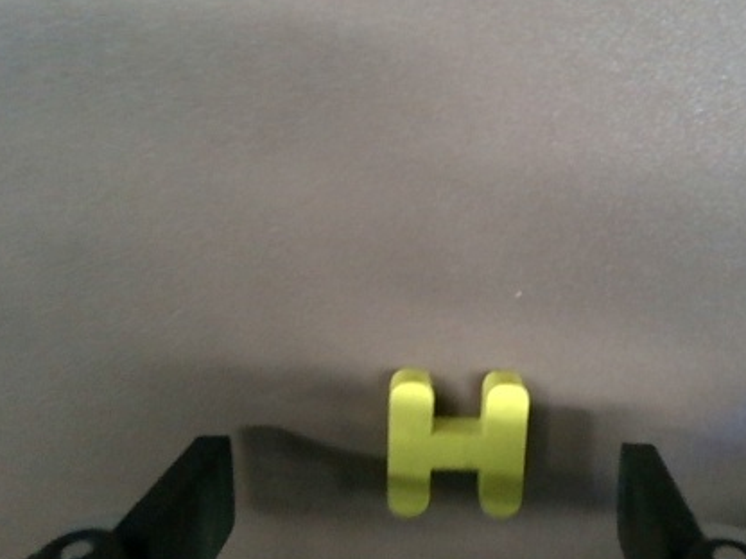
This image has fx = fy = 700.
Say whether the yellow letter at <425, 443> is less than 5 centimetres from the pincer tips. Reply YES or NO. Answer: YES
